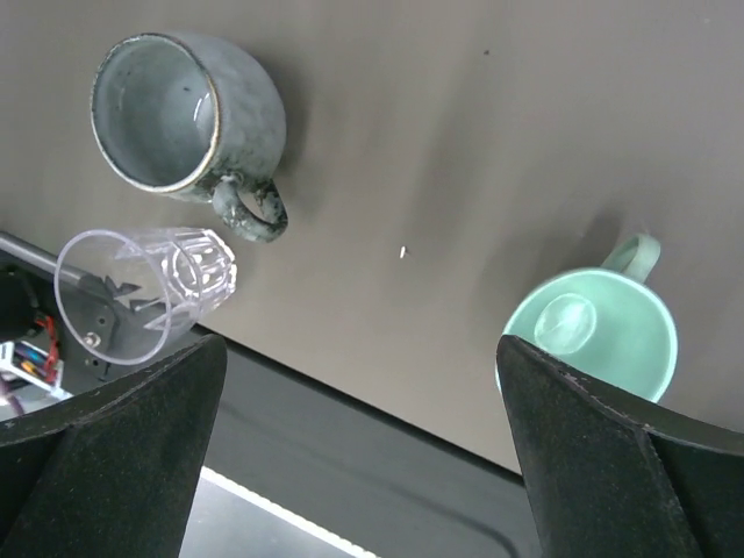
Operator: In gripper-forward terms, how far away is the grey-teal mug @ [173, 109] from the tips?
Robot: The grey-teal mug @ [173, 109]: 20.9 centimeters.
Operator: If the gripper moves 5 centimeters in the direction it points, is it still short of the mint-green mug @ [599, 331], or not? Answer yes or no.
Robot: yes
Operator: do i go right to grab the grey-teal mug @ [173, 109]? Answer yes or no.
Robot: no
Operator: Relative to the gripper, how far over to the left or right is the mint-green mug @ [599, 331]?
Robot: Should be 14.6 centimeters to the right.
